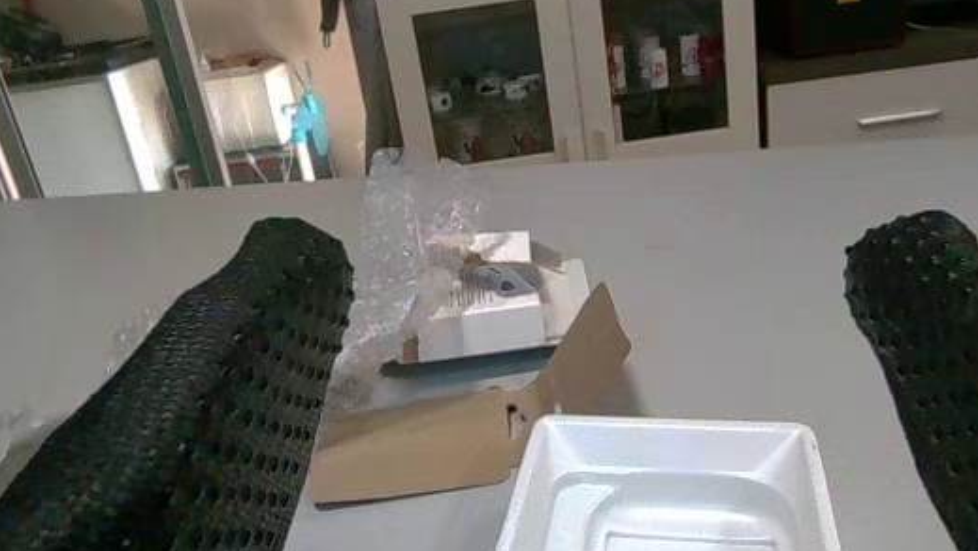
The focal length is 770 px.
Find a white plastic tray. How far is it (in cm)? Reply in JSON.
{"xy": [656, 533], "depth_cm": 25.5}
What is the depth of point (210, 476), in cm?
6.4
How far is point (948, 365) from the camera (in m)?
0.081
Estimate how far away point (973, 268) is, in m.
0.080
